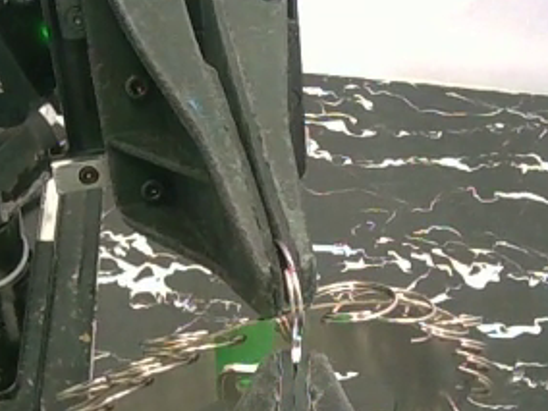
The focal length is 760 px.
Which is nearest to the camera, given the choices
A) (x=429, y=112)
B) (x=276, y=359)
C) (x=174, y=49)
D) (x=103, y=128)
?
(x=276, y=359)

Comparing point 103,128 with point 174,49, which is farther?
point 103,128

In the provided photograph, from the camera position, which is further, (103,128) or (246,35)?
(103,128)

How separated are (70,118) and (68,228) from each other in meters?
0.349

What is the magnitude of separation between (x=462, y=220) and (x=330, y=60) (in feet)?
0.807

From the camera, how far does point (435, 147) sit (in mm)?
686

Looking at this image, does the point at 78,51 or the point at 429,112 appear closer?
the point at 78,51

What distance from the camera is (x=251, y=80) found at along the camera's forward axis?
0.181 meters

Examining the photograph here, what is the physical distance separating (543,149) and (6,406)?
0.519 meters

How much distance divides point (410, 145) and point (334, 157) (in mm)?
76

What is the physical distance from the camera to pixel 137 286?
1.735 feet

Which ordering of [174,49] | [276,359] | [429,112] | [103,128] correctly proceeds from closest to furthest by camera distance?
[276,359]
[174,49]
[103,128]
[429,112]

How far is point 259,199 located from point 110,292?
37.3cm

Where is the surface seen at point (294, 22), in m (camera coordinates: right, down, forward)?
(0.005, -0.047, 0.199)

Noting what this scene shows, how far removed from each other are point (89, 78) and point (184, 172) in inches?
2.00

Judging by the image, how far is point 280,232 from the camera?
0.539 ft

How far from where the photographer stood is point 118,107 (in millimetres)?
209

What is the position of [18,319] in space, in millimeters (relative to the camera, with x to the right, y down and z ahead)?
(-165, 74, 490)

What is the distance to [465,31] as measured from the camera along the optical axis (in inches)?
30.48

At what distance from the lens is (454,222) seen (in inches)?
24.61

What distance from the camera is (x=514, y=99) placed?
75.9 centimetres

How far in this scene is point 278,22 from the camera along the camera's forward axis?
189mm

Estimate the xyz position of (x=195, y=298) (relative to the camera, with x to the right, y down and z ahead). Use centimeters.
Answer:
(-5.4, 6.5, 53.0)
